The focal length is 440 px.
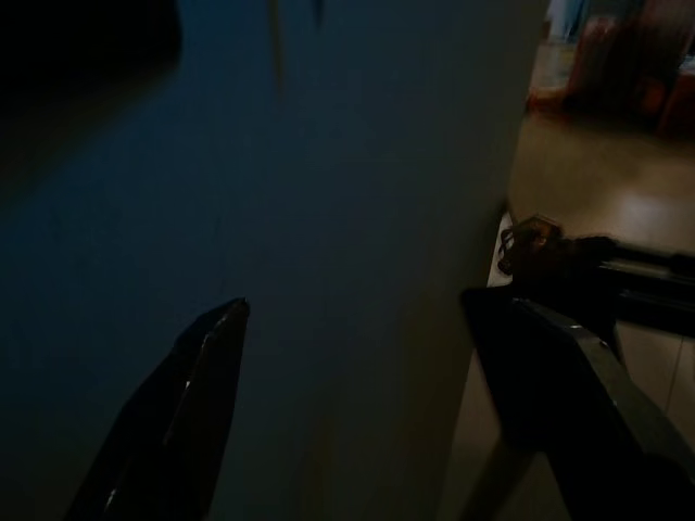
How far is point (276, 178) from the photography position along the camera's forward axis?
198mm

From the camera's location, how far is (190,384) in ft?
0.244

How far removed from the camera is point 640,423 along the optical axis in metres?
0.066

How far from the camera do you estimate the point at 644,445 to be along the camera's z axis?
0.063 m

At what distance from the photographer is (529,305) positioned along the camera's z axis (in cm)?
10.0

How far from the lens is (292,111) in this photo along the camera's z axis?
192mm

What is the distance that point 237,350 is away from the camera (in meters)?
0.104

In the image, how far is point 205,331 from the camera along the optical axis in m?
0.087

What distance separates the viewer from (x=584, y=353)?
76 millimetres
